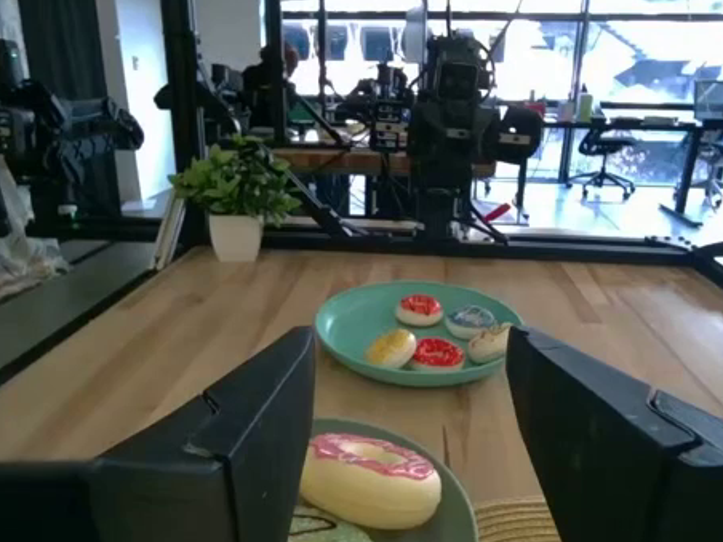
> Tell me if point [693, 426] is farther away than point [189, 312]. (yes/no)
No.
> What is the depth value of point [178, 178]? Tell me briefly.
In camera coordinates, point [178, 178] has a depth of 68.2 cm.
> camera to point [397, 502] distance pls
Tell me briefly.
Along the camera's viewing axis, point [397, 502] is 25.6 cm out.
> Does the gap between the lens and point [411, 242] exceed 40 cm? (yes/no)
Yes.
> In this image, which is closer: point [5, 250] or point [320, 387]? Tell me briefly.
Between point [5, 250] and point [320, 387], the one closer to the camera is point [320, 387].
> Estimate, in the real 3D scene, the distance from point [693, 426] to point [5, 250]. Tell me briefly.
Point [693, 426] and point [5, 250] sit about 340.3 cm from each other.
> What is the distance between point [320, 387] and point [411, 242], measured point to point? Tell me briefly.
Straight-line distance, point [320, 387] to point [411, 242]: 36.8 cm.
